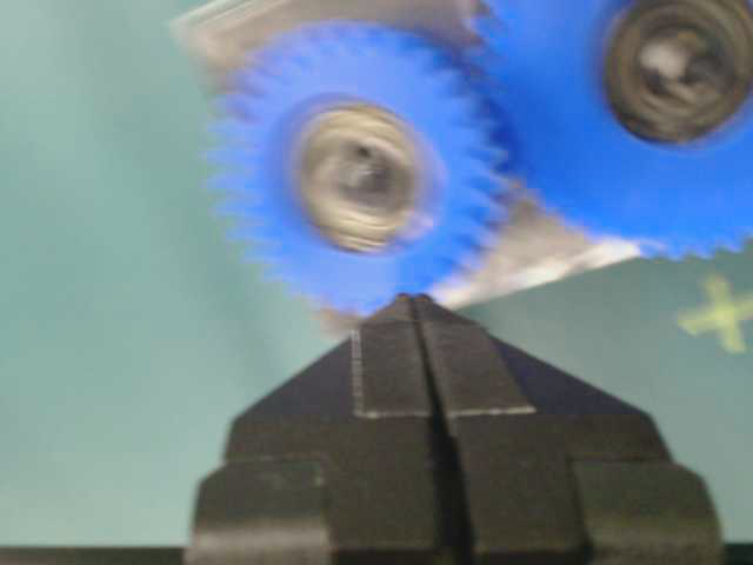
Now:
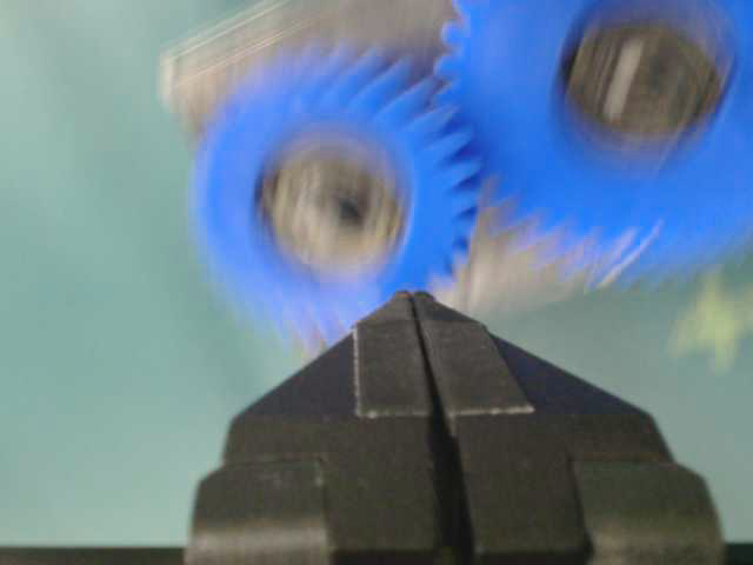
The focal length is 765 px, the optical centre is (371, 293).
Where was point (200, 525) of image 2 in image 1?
on the gripper
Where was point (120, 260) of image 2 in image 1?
[181, 276]
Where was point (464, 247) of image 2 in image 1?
moved
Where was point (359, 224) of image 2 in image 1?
moved
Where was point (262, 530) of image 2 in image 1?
on the gripper
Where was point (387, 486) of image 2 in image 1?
on the gripper
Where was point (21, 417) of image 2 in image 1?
[75, 415]
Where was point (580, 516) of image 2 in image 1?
on the gripper
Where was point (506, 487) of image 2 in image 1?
on the gripper
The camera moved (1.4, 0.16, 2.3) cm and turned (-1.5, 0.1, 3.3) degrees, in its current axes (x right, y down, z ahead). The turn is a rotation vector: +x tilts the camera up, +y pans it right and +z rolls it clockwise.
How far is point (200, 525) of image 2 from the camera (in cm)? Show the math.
Match in image 1: it moves with the camera, so can't triangulate
Depth ≈ 7.8 cm
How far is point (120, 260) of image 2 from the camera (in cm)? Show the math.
Match in image 1: (181, 276)
Lens distortion: small
Corrected for the turn = (181, 276) rotated by (1.5, -0.1, -3.3) degrees = (178, 267)
Shift in x = 178 - 120 = 58 px
Pixels from centre = 178 - 371 = -193 px
Depth = (focal length × move right - pixels from centre × move ahead) / shift = (765 × 1.4 - (-193) × 2.3) / 58 = (1071 - (-443.9)) / 58 = 1514.9 / 58 = 26.1 cm
